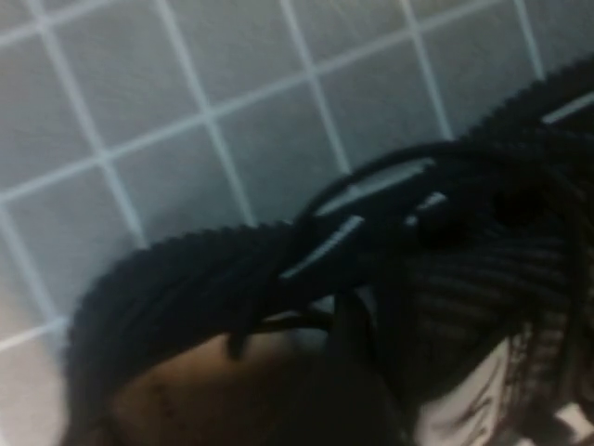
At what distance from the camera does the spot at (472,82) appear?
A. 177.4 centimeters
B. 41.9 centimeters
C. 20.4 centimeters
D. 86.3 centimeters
C
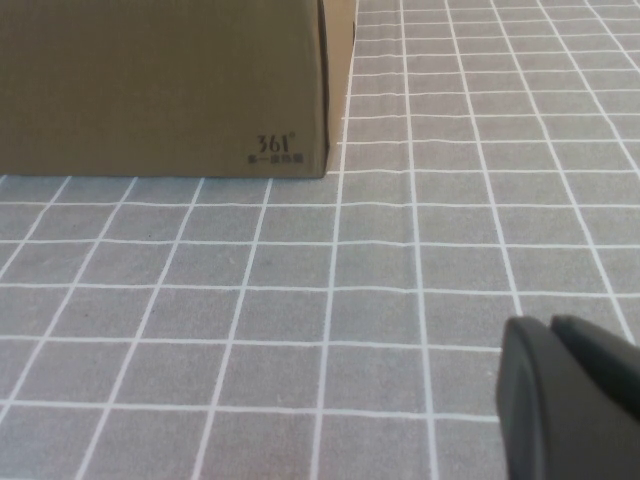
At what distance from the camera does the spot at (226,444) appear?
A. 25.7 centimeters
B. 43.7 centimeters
A
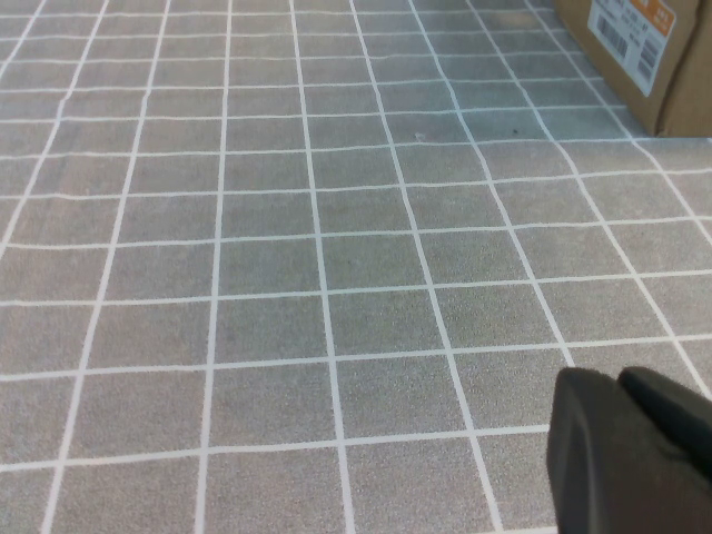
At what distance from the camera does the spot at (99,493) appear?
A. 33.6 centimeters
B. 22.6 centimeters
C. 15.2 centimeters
B
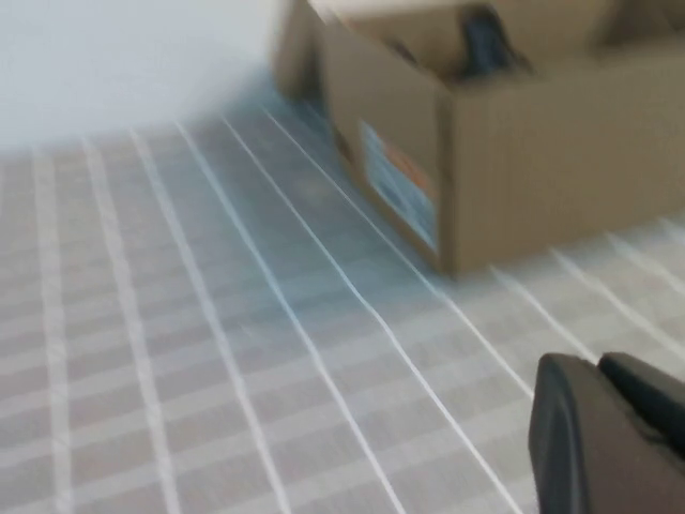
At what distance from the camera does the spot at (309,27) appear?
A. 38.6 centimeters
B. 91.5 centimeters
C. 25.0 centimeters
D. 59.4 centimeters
D
